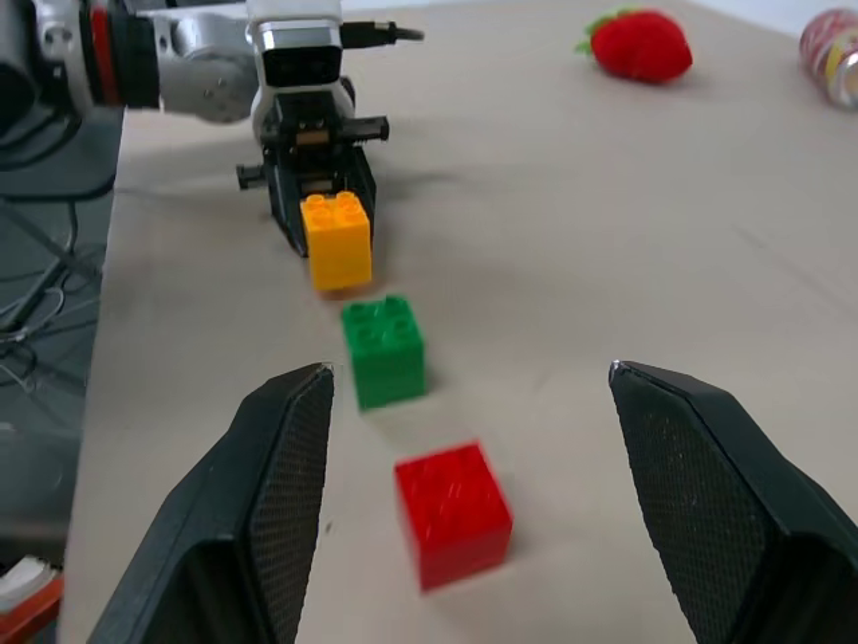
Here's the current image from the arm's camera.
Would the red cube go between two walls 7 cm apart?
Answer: yes
